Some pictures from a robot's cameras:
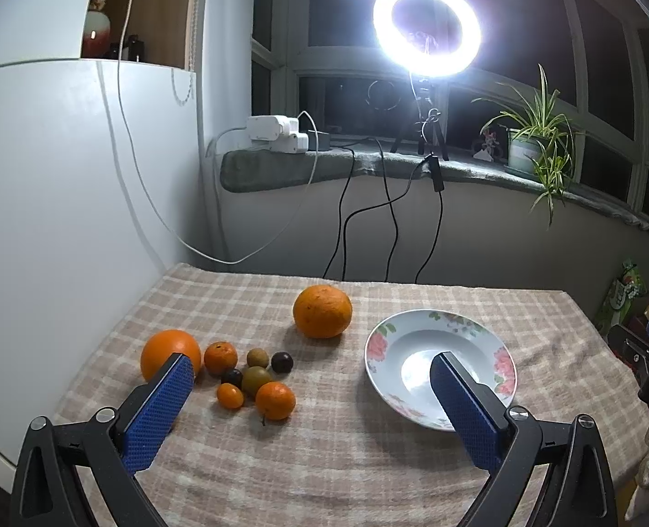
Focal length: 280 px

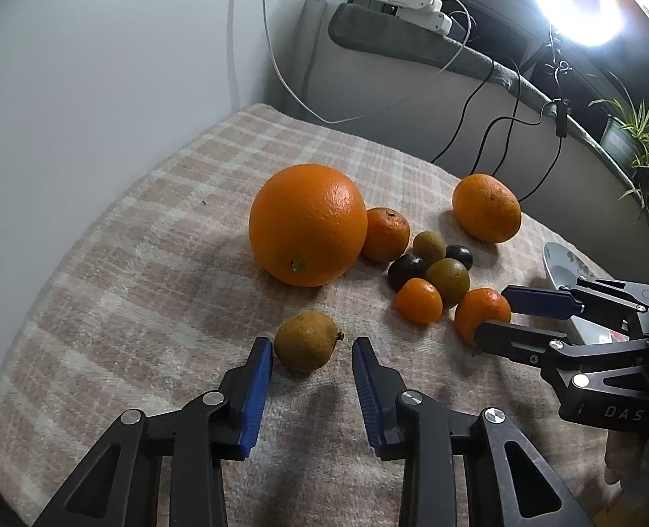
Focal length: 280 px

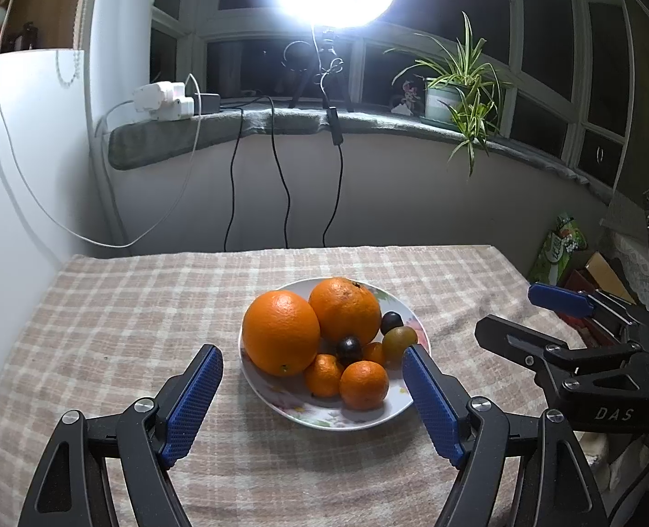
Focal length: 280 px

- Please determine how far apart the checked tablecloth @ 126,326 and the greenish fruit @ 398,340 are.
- around 0.296 m
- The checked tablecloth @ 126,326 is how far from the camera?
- around 0.262 m
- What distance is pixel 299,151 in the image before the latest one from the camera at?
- around 0.270 m
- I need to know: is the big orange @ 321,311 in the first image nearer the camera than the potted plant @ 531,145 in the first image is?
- yes
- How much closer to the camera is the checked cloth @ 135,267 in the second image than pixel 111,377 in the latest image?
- 0.070 m
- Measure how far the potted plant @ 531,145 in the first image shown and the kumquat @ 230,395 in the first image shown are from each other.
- around 0.719 m
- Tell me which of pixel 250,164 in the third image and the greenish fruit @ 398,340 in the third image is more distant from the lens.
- pixel 250,164 in the third image
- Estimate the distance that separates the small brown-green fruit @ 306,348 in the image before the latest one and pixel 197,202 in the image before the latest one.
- around 0.137 m
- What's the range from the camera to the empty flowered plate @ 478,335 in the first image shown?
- around 0.303 m
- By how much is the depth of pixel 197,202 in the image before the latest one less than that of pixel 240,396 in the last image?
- 0.035 m
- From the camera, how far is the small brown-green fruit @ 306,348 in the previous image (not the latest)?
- around 0.107 m
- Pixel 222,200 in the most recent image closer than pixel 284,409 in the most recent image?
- no
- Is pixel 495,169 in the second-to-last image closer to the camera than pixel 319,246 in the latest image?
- yes
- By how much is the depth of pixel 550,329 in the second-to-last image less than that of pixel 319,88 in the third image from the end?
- 0.926 m
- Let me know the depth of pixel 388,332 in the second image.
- around 0.149 m
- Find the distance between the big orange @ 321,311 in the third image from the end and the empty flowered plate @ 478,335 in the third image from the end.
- around 0.198 m
